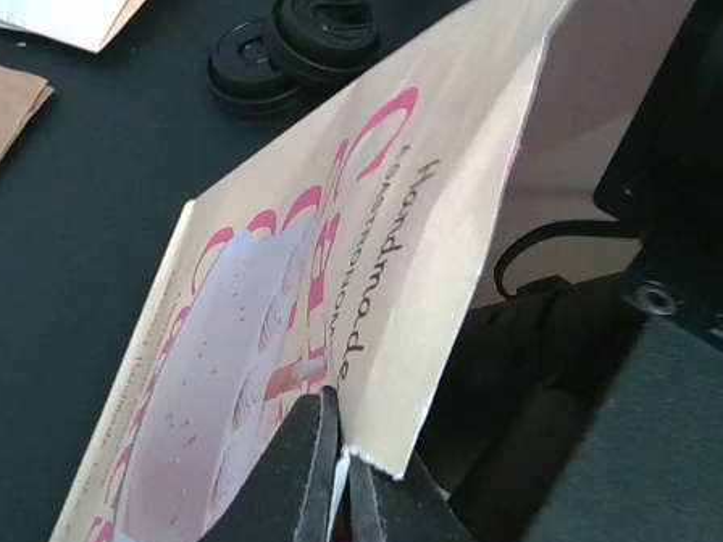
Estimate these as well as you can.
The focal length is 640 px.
<question>At a 100 millimeters opening, is the black lid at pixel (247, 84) narrow enough for the gripper fingers?</question>
<answer>Yep.</answer>
<question>Horizontally speaking, does the black lid need to move left or right to be in the middle of the image?</question>
<answer>Right.</answer>
